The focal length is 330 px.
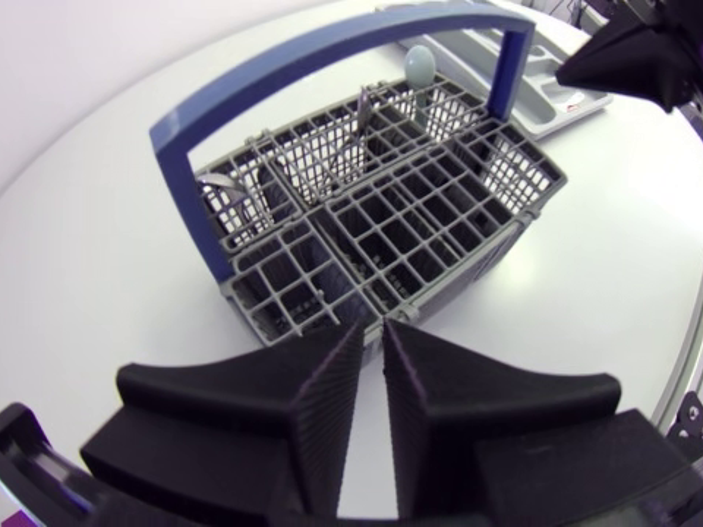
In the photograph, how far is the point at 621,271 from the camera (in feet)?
0.931

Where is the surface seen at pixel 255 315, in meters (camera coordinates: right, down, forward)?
(-0.045, 0.024, 0.149)

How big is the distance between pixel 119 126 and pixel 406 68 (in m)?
0.460

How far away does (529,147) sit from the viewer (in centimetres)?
20.1

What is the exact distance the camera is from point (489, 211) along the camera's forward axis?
18.5cm

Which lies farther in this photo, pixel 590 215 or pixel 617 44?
pixel 590 215

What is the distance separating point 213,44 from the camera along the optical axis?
49.9 cm

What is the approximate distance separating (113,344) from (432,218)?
31.6 cm

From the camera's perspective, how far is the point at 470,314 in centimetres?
27.4

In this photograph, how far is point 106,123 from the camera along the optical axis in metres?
0.413

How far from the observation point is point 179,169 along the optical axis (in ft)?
0.327

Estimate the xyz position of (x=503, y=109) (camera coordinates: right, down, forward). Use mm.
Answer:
(108, -111, 202)

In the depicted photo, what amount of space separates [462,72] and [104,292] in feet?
1.684

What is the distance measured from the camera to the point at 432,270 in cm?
17.1

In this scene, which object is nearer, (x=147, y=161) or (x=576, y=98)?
(x=147, y=161)

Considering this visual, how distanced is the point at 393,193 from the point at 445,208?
0.105 ft

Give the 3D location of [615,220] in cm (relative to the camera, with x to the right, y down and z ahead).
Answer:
(32.4, -4.8, 31.2)

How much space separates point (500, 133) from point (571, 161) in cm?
24.0

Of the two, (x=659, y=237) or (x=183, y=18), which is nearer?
(x=659, y=237)

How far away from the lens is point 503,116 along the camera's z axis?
0.681 feet

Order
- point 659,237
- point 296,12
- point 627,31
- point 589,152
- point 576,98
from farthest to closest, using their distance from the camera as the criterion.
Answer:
point 296,12 > point 576,98 > point 589,152 > point 659,237 > point 627,31

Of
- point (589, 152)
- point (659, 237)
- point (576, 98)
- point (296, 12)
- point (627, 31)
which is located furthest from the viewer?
point (296, 12)

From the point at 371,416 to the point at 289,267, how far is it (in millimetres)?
146
